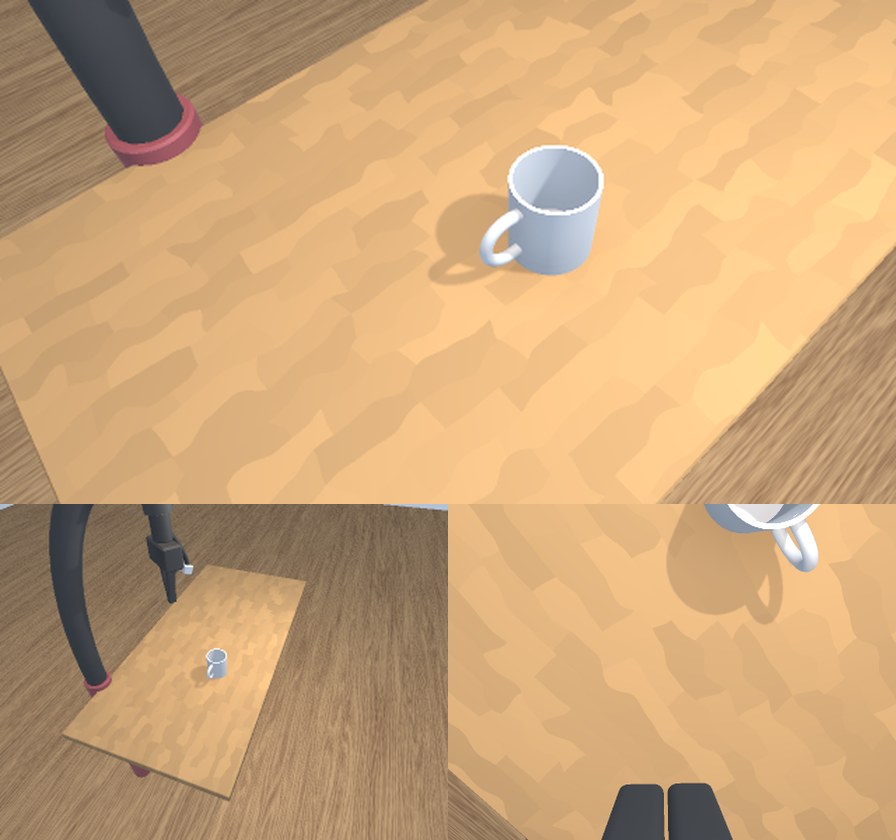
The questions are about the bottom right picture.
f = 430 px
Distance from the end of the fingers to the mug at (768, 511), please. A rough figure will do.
31 centimeters.
